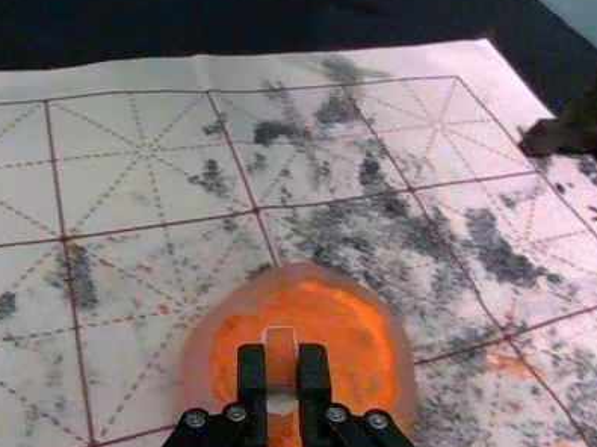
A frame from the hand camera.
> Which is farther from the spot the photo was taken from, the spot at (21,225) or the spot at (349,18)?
the spot at (349,18)
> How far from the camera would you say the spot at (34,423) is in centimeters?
22.7 centimeters
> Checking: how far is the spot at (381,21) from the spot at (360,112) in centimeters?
12.5 centimeters
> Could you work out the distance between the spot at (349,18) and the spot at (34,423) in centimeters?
37.1 centimeters
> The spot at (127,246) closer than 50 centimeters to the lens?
yes
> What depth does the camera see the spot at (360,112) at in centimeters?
39.7 centimeters
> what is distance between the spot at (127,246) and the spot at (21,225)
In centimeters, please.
5.2 centimeters
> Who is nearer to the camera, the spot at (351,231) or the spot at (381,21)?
the spot at (351,231)
